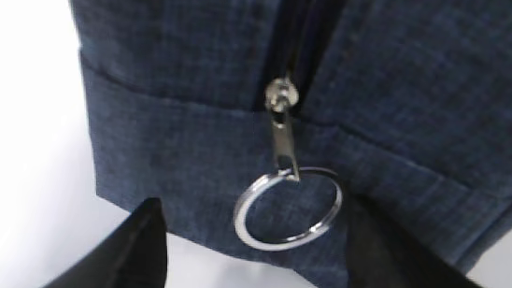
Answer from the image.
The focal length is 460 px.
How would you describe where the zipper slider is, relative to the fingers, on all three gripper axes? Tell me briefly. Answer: About 0.006 m right, 0.042 m up and 0.014 m back.
